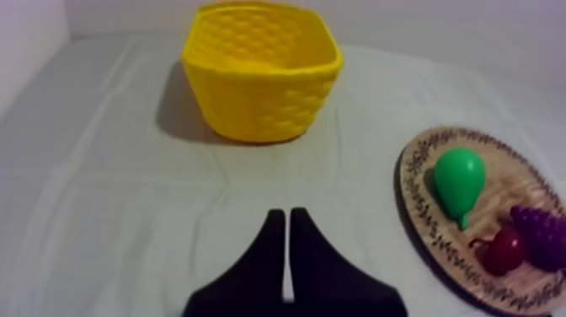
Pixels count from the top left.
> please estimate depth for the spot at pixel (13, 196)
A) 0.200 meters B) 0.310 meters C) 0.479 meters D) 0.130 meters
B)
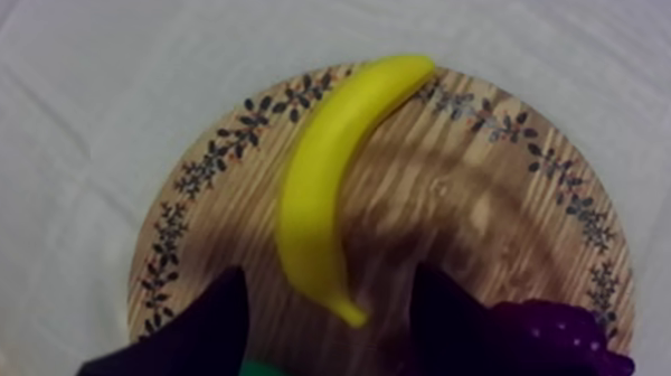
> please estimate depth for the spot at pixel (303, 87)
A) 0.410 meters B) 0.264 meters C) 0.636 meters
B)
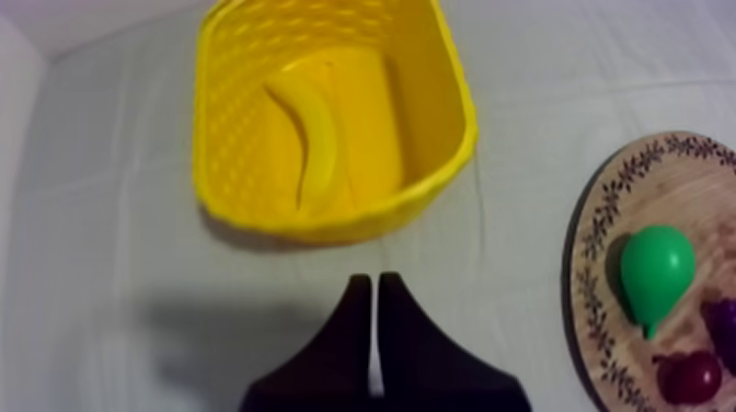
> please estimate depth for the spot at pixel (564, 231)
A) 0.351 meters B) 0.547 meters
A)
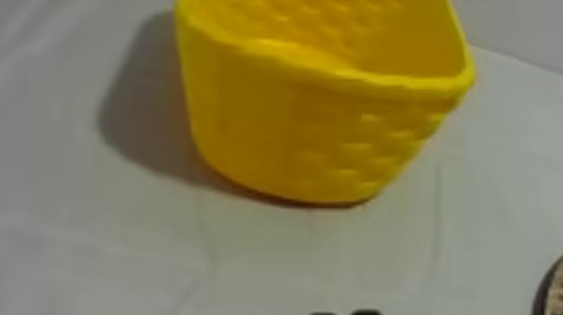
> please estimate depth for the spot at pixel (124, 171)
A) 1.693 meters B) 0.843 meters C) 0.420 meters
C)
